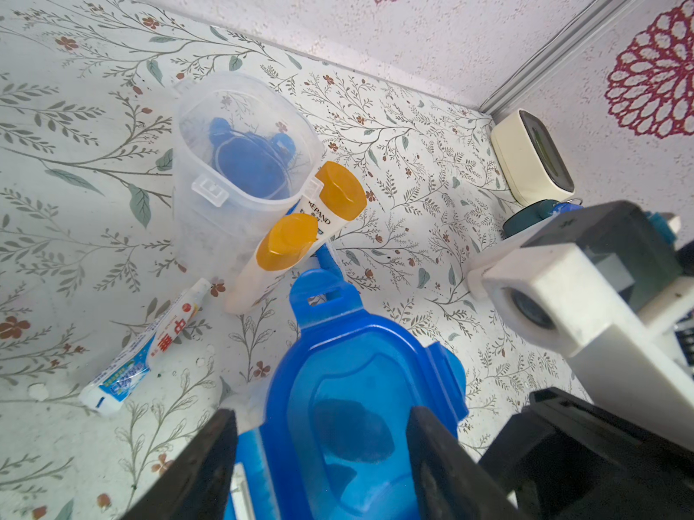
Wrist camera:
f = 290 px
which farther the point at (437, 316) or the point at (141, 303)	The point at (437, 316).
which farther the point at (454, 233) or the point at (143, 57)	The point at (454, 233).
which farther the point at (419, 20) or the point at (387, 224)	The point at (419, 20).
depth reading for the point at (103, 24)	10.9 inches.
